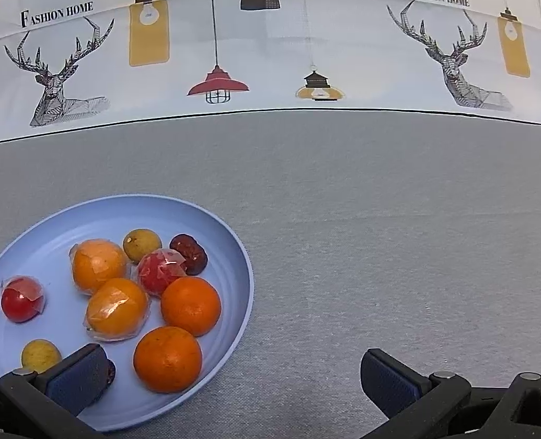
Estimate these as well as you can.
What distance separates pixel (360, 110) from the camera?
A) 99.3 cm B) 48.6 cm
B)
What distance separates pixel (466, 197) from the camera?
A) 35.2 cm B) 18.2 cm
A)
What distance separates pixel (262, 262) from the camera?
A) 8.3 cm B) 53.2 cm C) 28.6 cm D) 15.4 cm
C)
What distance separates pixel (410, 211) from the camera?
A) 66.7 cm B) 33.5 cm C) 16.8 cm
B)
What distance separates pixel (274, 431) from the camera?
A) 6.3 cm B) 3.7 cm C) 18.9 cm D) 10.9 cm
C)
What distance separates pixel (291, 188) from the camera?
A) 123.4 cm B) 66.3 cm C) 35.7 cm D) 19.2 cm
C)
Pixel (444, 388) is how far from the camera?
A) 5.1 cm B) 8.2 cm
B)
